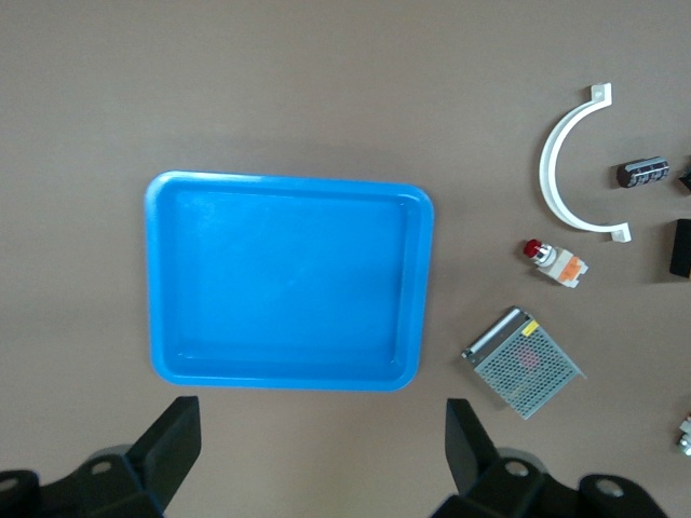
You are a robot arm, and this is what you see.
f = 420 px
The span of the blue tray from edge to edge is 13.1 inches.
